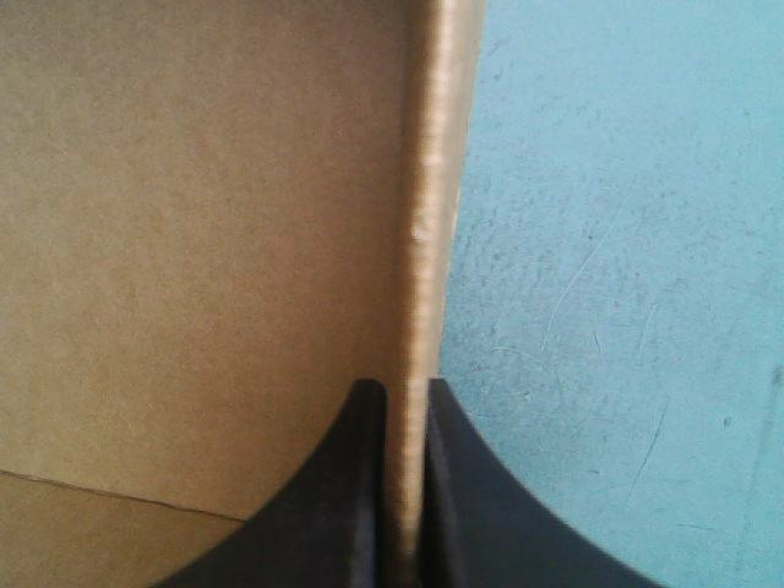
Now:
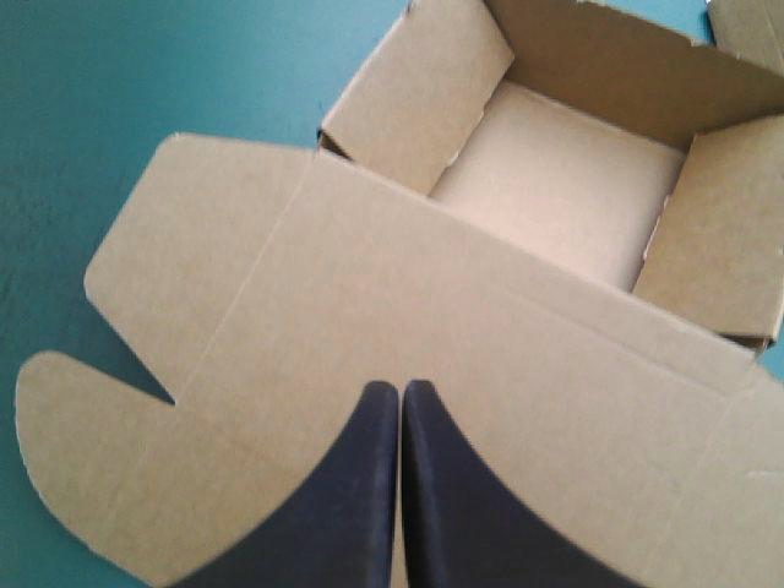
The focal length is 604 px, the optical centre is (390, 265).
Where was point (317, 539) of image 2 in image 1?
on the gripper
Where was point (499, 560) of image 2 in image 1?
on the gripper
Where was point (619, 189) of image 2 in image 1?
out of view
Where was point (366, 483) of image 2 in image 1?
on the gripper
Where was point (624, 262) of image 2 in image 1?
out of view
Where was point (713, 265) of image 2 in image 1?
out of view
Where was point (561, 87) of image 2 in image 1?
out of view
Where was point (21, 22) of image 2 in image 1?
out of view
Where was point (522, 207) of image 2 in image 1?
out of view
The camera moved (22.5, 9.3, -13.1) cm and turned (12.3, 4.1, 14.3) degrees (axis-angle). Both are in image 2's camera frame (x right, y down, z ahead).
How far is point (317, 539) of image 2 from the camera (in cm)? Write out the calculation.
Same point in image 1: it moves with the camera, so can't triangulate
Depth by eye: about 6.8 cm
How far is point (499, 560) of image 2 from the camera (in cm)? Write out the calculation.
Same point in image 1: it moves with the camera, so can't triangulate
Depth by eye: about 6.4 cm
